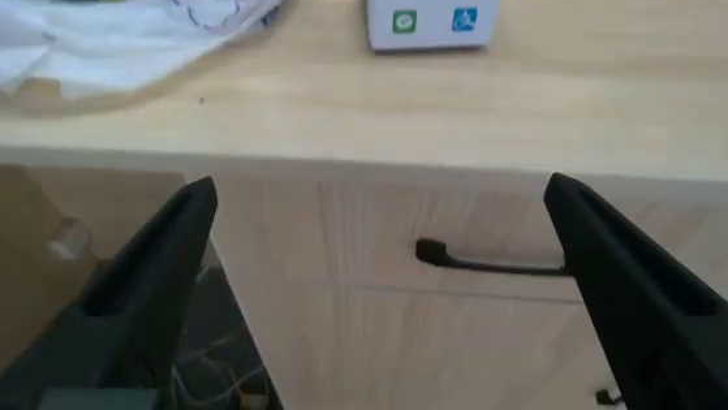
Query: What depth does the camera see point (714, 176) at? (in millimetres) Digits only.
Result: 272
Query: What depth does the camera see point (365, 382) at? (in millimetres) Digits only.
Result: 610
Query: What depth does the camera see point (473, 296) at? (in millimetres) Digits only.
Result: 349
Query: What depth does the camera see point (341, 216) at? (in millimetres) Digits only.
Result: 275
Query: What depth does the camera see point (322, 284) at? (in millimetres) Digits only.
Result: 353
